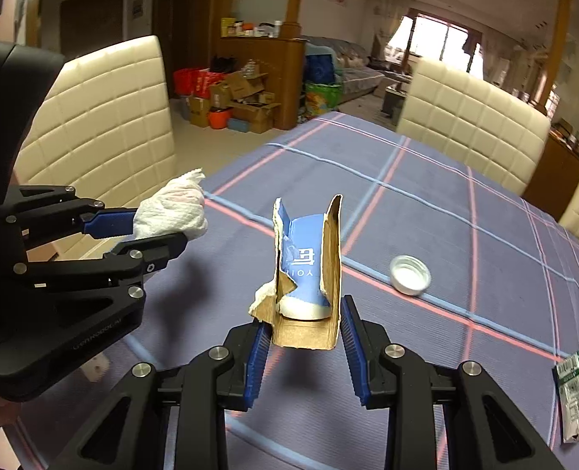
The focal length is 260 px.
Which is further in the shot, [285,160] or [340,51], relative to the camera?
[340,51]

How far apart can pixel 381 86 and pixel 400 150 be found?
4326mm

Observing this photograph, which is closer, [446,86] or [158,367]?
[158,367]

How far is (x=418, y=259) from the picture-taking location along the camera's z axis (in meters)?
0.249

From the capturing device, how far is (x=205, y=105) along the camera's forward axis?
83.85 inches

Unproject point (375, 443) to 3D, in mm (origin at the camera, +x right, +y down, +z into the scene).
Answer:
(55, 140, 126)

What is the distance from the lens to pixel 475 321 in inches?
7.68

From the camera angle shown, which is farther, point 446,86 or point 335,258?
point 446,86

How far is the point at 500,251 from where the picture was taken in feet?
0.882

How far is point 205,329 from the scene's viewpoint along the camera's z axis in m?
0.182

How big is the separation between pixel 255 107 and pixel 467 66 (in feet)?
15.884

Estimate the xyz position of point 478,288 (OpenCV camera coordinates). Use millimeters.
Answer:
(204, 58, 224)

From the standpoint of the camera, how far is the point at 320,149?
399 mm

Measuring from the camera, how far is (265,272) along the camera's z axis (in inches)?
8.84

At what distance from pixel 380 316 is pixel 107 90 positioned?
1.998 ft

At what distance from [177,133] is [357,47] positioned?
4211 millimetres

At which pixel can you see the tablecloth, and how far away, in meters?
(475, 221), 0.309 meters

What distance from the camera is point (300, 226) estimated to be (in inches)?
5.93

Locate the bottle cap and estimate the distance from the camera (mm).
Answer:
(410, 274), 225 mm

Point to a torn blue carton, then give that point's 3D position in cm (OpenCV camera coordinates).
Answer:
[306,276], at (0.8, 2.0, 12.5)
